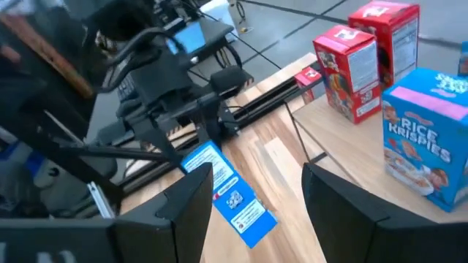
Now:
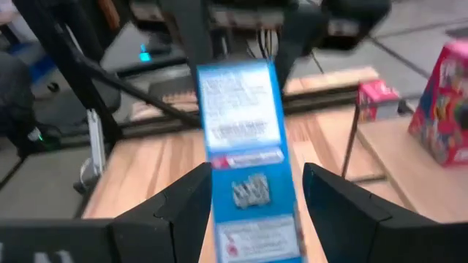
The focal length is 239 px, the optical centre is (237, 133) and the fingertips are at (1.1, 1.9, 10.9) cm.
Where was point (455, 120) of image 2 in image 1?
[342, 89]
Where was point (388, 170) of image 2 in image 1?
[322, 145]
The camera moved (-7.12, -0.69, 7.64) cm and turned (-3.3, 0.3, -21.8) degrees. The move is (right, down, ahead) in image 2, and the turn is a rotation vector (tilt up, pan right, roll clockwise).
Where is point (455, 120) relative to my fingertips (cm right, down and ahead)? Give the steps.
Same point in image 1: (342, 89)
Lens distortion: small
Without the rotation = (342, 89) rotated by (3.3, -0.3, 21.8) degrees = (353, 117)
Disparity in x = 353 - 455 = -102 px
Pixels from centre = 353 - 237 = 116 px
Depth = (focal length * move right - pixels from centre * move ahead) / disparity = (239 * (-7.12) - 116 * 7.64) / (-102) = (-1701.68 - 886.24) / (-102) = -2587.92 / (-102) = 25.4 cm
Right of the camera ≈ 23.6 cm
Down from the camera ≈ -1.4 cm
Offset = (right, down, depth) - fingertips = (23.6, -1.4, 25.4) - (1.1, 1.9, 10.9) = (22.5, -3.3, 14.5) cm
Would closing now pinch that exact spot? no
